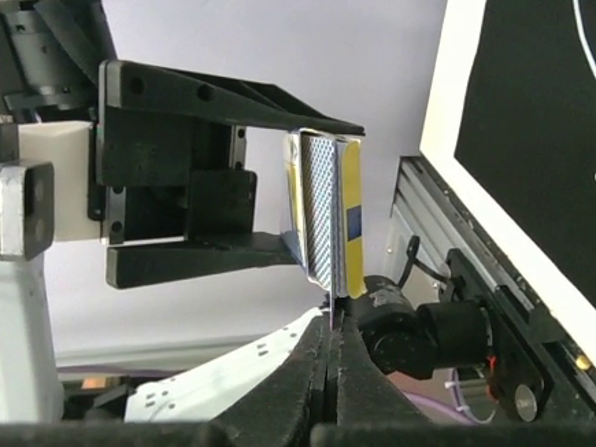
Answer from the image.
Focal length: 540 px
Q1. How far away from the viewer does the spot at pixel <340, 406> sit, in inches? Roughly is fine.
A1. 3 in.

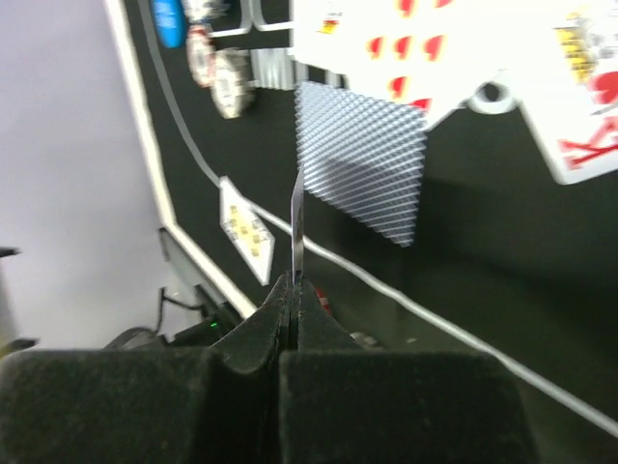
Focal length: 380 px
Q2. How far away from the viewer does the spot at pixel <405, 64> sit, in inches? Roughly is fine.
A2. 6 in.

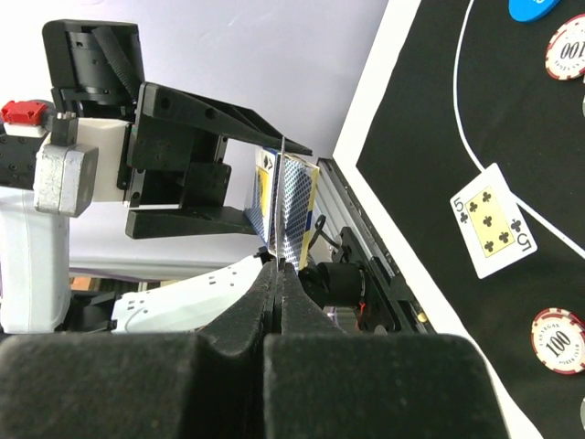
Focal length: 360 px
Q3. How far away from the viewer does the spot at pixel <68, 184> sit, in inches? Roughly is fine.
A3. 8 in.

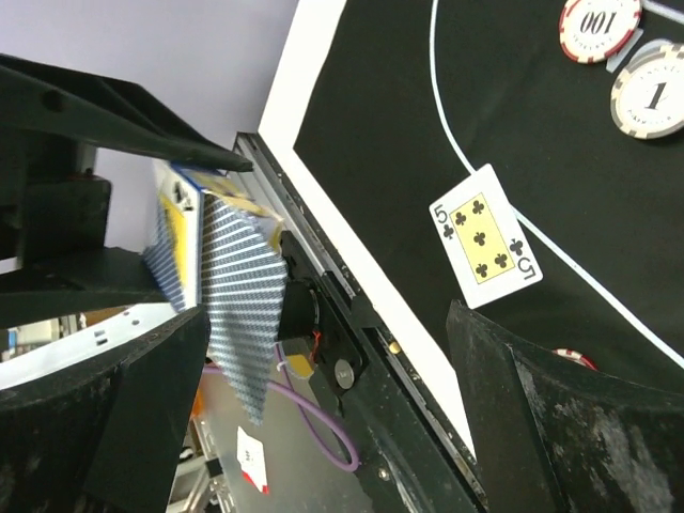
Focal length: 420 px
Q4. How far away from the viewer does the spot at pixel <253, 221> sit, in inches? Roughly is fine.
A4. 5 in.

